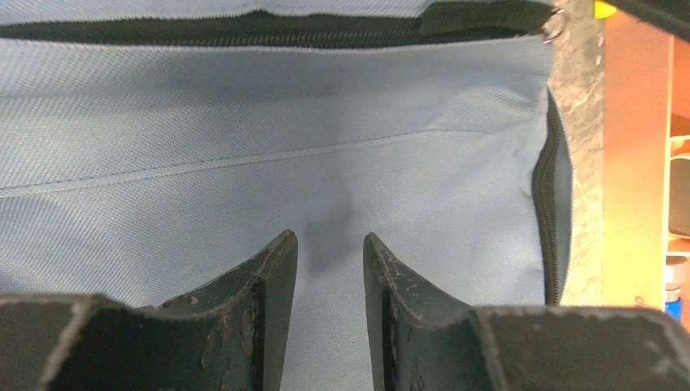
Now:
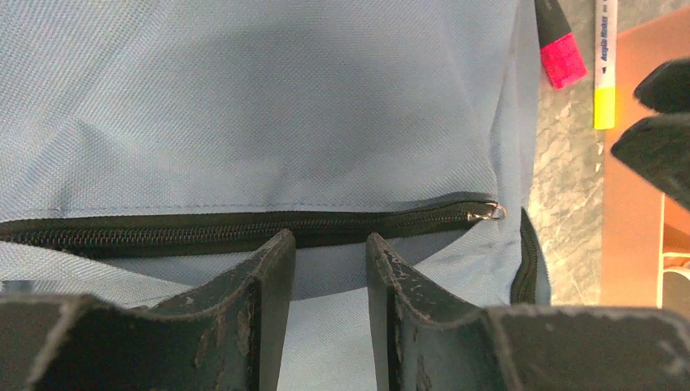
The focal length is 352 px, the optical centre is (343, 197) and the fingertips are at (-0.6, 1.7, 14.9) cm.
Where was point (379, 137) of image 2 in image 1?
out of view
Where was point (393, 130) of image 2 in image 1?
out of view
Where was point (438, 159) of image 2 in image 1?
out of view
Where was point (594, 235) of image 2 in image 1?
[596, 133]
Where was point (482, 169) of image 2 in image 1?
out of view
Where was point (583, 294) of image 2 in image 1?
[587, 196]
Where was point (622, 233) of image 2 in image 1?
[625, 127]
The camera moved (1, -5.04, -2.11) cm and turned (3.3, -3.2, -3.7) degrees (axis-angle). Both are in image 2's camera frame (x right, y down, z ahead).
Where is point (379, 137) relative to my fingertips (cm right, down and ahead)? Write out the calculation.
Match in image 1: out of view, so can't triangulate
Depth by eye ≈ 14.0 cm
Right of the camera = (x − centre x) × depth ÷ focal length = (379 − 343) × 14.0 ÷ 352 = 1.4 cm
Down from the camera = (y − centre y) × depth ÷ focal length = (137 − 197) × 14.0 ÷ 352 = -2.4 cm
From the fingertips = (right, down, depth) − fingertips = (1.4, -2.4, 14.0) − (-0.6, 1.7, 14.9) = (2.0, -4.1, -0.9) cm
Between the fingers? no
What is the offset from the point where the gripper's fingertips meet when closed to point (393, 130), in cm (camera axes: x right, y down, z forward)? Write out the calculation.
Match in image 1: out of view, so can't triangulate
Depth by eye ≈ 13.9 cm
Right of the camera = (x − centre x) × depth ÷ focal length = (393 − 343) × 13.9 ÷ 352 = 2.0 cm
Down from the camera = (y − centre y) × depth ÷ focal length = (130 − 197) × 13.9 ÷ 352 = -2.6 cm
From the fingertips = (right, down, depth) − fingertips = (2.0, -2.6, 13.9) − (-0.6, 1.7, 14.9) = (2.6, -4.3, -1.0) cm
Between the fingers? no
